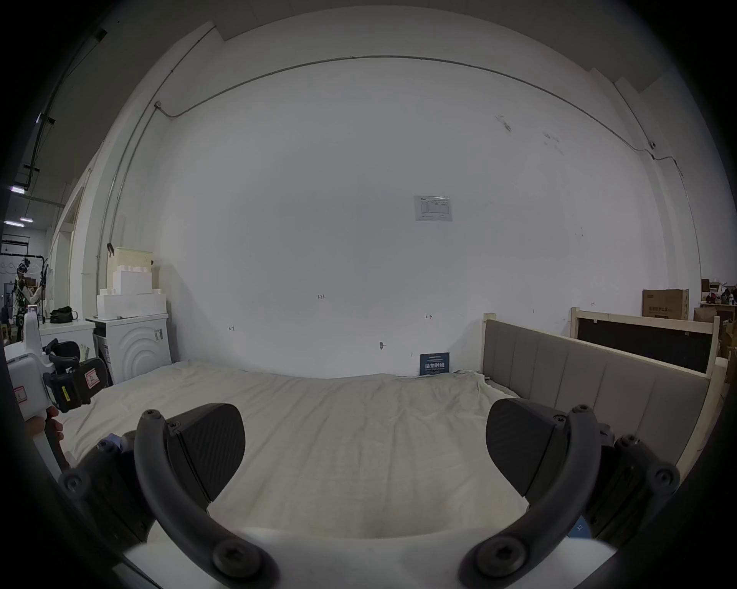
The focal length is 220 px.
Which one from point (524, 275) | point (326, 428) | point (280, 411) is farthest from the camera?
point (524, 275)

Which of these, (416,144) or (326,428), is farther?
(416,144)

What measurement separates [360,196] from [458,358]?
3.673 feet

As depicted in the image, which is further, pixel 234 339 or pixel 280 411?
pixel 234 339

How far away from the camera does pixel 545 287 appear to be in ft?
3.800

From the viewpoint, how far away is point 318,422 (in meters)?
0.691

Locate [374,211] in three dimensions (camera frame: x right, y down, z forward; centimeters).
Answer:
(3.6, -48.8, 120.5)

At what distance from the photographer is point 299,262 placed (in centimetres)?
122.4

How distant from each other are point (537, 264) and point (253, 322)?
187.7cm

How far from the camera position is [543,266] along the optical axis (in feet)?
3.798

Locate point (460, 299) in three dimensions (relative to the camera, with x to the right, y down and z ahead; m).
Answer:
(0.529, 0.026, 1.188)

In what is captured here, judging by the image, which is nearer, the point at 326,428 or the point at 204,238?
the point at 326,428

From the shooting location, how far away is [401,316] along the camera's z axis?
1204 millimetres

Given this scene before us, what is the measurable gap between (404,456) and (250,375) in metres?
0.994

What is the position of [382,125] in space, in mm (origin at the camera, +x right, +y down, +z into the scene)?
(92, -1156, 1198)

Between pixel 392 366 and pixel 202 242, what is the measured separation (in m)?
1.564

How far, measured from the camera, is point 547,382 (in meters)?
0.519

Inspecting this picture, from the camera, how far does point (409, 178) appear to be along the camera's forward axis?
3.920ft

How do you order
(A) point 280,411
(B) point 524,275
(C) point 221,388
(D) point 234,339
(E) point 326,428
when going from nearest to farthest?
(E) point 326,428
(A) point 280,411
(C) point 221,388
(B) point 524,275
(D) point 234,339

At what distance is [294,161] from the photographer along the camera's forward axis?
4.002 feet

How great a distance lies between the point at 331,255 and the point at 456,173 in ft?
3.143

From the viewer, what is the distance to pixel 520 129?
45.36 inches

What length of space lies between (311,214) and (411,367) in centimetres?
107.7
